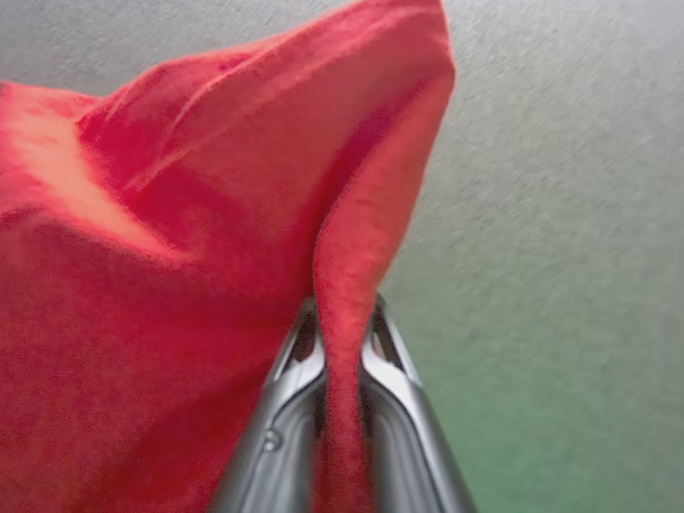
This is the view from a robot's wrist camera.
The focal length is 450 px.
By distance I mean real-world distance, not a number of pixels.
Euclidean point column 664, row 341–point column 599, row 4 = 19.2cm
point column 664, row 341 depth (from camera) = 15.9cm
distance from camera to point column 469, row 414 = 14.1cm
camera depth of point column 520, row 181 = 17.7cm
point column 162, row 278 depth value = 11.0cm
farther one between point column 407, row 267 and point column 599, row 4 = point column 599, row 4
